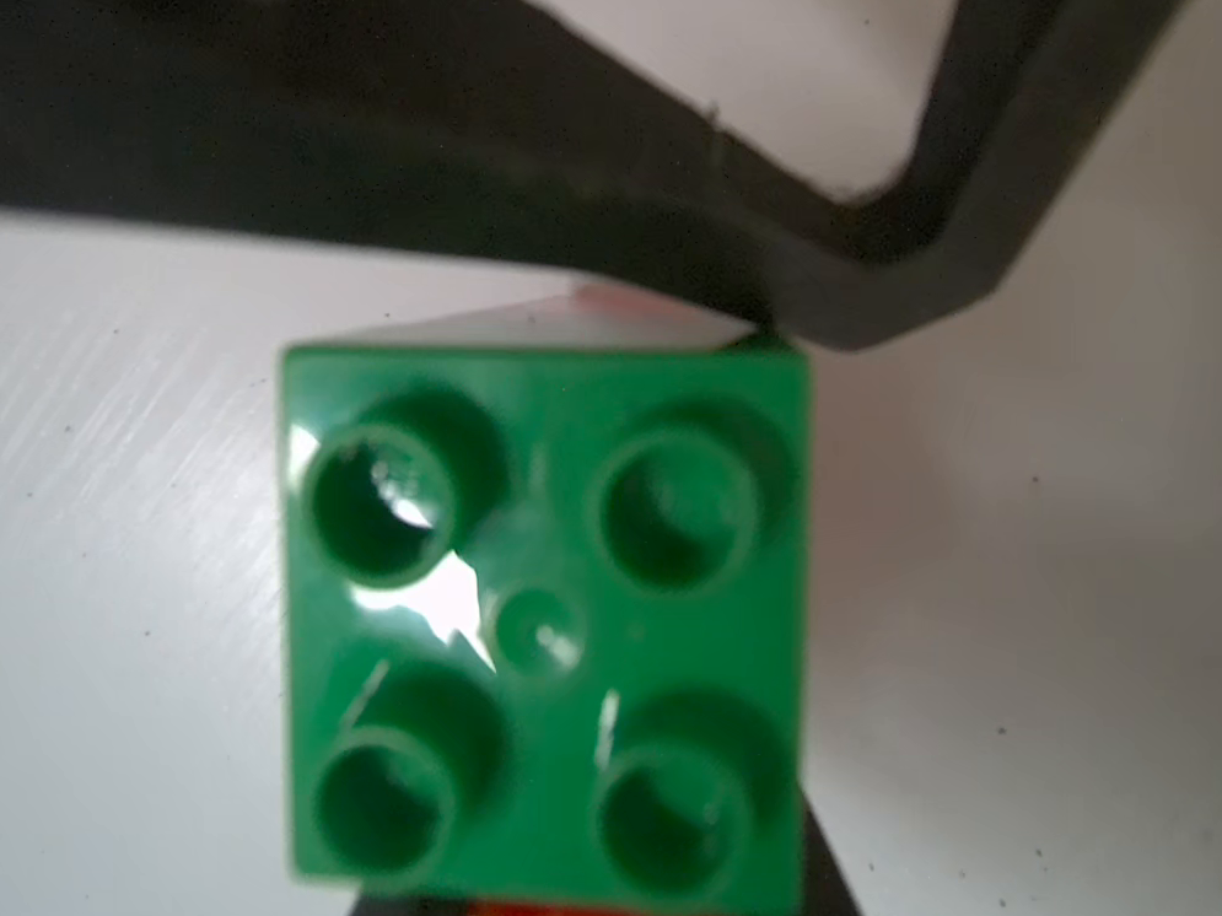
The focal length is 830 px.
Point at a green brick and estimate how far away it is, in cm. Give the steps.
Position in the image: (539, 508)
Opposite edges: (286, 629), (802, 629)
Apparent size = 802 - 286 = 516 px
Physical size ~ 3.7 cm
Distance = focal length * physical size / apparent size = 830 * 3.7 / 516 = 6.0 cm
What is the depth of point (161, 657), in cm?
15.1
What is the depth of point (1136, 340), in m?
0.145
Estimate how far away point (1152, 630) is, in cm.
14.4
